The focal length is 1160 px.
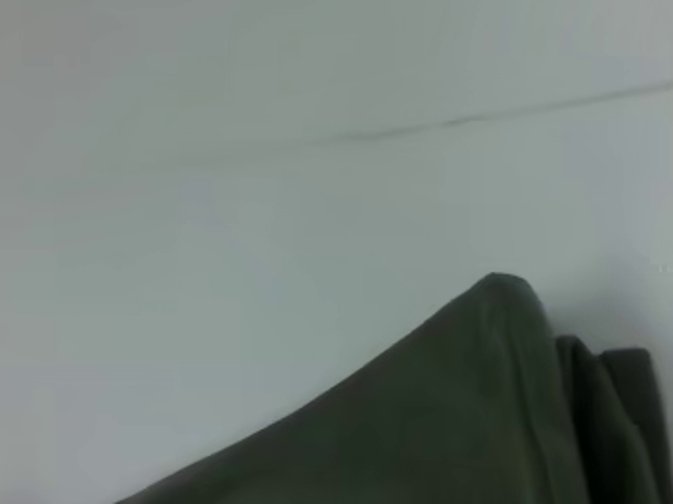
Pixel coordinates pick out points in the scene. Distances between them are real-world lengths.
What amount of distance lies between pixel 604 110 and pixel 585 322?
72mm

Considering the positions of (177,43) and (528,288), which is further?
(177,43)

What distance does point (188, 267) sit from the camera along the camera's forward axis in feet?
1.23

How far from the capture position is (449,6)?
0.39 m

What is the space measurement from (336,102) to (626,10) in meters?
0.10

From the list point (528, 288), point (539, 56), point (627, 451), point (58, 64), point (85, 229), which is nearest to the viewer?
point (627, 451)

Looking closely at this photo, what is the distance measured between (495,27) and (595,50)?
0.129 feet

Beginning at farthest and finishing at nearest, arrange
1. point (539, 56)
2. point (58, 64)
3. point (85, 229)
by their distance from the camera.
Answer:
point (58, 64) → point (85, 229) → point (539, 56)

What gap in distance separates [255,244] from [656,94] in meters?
0.13

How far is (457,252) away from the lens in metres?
0.32

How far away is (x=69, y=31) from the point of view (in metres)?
0.51

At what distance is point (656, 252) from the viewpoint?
0.29 meters

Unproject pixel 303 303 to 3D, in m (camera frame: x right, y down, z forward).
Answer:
(-0.010, 0.015, 0.339)

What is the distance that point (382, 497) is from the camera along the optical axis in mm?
280

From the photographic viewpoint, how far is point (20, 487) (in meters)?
0.35

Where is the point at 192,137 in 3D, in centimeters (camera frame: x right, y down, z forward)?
(-5.2, -4.1, 41.7)

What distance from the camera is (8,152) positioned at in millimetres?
473

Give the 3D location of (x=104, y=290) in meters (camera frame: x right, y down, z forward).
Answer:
(-0.078, 0.013, 0.388)

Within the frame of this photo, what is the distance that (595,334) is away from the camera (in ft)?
0.93

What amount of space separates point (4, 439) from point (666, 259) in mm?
209

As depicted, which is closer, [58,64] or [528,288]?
[528,288]

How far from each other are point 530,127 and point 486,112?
0.059 ft

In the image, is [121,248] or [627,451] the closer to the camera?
[627,451]
